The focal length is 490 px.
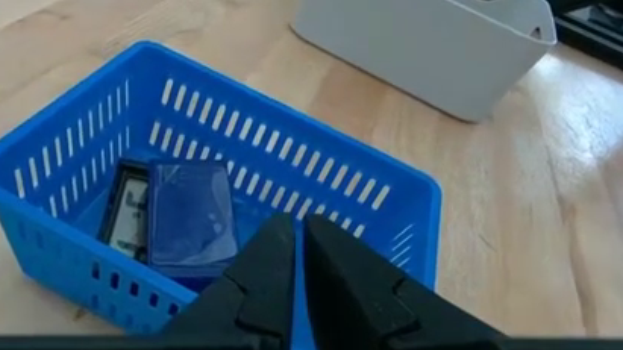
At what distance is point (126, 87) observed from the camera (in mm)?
221

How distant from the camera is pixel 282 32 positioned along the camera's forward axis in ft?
1.37

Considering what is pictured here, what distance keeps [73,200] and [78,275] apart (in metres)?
0.05

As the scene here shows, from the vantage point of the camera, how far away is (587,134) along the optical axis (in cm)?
49.1

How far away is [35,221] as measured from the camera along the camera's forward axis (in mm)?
147

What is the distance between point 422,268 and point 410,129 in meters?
0.20

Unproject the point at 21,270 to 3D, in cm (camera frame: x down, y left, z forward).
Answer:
(3.9, 11.6, 18.6)

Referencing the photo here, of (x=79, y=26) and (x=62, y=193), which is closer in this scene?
(x=62, y=193)

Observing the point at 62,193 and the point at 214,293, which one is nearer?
the point at 214,293

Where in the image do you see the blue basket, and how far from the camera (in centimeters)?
(65, 244), 15.2 centimeters

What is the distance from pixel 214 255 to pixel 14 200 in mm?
74

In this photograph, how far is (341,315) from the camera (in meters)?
0.08

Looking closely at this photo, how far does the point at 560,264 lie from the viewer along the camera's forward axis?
331mm

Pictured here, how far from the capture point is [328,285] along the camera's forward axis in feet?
0.28

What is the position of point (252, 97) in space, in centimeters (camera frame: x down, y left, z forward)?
(-3.7, 2.8, 22.9)

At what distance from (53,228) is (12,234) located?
0.03 metres

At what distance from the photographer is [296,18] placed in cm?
40.5

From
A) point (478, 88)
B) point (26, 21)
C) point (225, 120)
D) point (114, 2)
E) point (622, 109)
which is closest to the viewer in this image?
point (225, 120)
